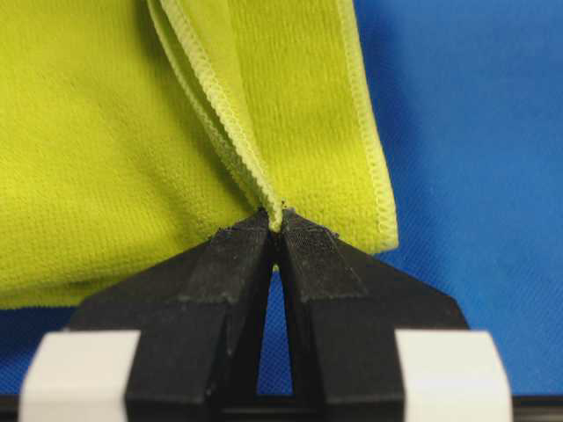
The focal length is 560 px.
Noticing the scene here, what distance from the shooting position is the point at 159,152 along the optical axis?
0.169 metres

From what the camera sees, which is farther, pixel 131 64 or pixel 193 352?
pixel 131 64

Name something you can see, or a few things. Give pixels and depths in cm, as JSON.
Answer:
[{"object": "towel", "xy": [113, 149], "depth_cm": 17.1}]

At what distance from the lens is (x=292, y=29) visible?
0.580 ft

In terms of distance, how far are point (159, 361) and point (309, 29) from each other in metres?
0.135

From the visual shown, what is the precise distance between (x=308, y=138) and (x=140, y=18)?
0.065m

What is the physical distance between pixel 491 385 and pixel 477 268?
0.117m

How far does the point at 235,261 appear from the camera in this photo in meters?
0.102

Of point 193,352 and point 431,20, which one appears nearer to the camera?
point 193,352

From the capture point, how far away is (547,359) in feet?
0.553

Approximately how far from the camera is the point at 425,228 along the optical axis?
0.178 m

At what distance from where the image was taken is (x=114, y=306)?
8.0 centimetres

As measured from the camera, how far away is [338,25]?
0.177 m

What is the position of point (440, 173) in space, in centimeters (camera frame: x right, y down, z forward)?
(5.5, -1.1, 18.3)

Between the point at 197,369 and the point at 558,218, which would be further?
the point at 558,218

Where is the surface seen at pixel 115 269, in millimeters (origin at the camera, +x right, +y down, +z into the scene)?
(-45, 18, 163)

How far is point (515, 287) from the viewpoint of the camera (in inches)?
6.83

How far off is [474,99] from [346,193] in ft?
0.203
